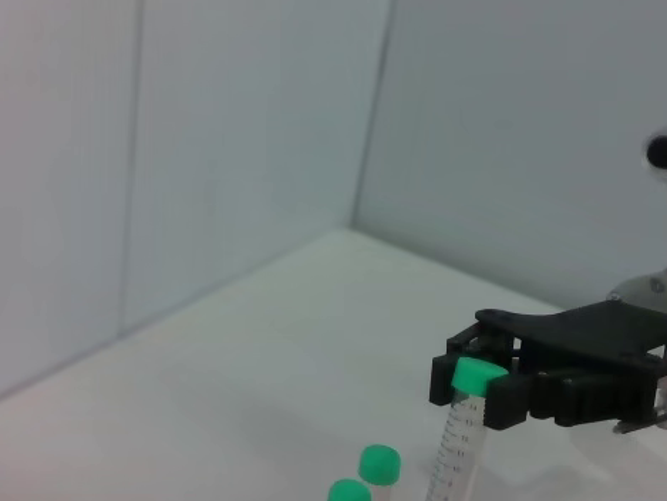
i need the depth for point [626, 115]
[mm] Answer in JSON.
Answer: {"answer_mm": 813}
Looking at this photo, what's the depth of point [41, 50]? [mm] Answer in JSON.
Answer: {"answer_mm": 534}
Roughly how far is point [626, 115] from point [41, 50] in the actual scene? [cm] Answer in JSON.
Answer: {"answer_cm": 52.9}
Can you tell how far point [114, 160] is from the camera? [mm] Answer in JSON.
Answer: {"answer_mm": 623}
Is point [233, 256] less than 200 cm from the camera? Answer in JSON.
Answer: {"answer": true}
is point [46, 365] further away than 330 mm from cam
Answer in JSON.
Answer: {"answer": true}
